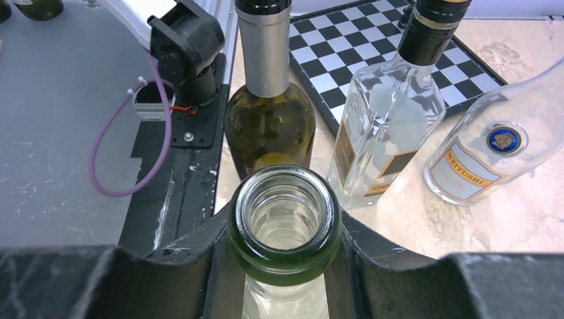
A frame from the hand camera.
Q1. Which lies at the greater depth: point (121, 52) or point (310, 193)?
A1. Point (121, 52)

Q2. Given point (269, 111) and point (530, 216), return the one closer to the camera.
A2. Point (269, 111)

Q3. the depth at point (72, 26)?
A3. 0.548m

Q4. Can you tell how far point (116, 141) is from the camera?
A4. 0.422m

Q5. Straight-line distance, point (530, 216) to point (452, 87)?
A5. 0.222m

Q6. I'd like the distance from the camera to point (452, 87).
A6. 0.469m

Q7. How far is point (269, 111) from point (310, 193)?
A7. 0.109m

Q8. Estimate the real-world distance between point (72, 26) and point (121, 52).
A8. 0.137m

